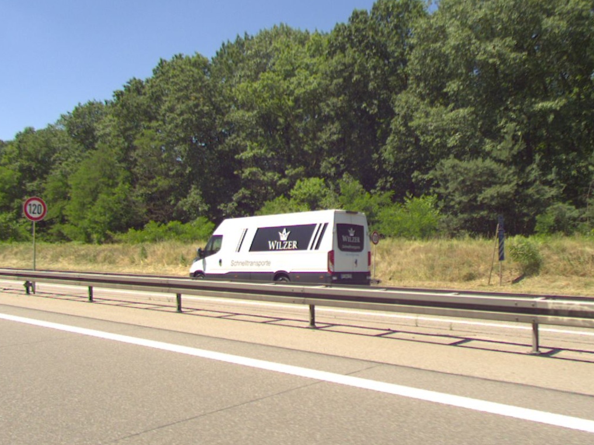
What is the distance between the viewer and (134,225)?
230 feet

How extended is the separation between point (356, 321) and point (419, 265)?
4293 millimetres

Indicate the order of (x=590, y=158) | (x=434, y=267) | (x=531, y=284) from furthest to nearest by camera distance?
1. (x=590, y=158)
2. (x=531, y=284)
3. (x=434, y=267)

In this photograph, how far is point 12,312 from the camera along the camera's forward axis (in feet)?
43.9

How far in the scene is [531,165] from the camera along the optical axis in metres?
37.4

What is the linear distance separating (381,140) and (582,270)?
1087 inches

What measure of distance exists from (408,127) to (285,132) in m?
27.8

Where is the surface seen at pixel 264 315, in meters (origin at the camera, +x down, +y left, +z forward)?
(1.98, 0.71, 12.60)

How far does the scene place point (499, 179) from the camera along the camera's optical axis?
125ft

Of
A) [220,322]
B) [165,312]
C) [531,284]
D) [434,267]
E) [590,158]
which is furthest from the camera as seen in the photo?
[590,158]

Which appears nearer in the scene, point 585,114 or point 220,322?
point 220,322

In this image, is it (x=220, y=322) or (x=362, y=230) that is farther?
(x=362, y=230)

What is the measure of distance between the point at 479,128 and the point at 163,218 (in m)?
42.8

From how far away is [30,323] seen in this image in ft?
37.3

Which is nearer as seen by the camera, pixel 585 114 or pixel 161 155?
pixel 585 114

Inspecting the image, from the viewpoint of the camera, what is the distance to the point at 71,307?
14.8 meters

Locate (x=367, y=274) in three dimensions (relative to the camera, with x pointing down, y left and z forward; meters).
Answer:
(1.35, -1.89, 15.52)

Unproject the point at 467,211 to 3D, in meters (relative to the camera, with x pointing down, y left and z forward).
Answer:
(-0.73, -11.90, 40.39)

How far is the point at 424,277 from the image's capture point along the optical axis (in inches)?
604

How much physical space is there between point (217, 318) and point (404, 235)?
542 cm

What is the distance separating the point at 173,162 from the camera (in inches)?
2792

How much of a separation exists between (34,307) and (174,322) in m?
5.20

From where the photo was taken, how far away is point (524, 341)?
878 centimetres
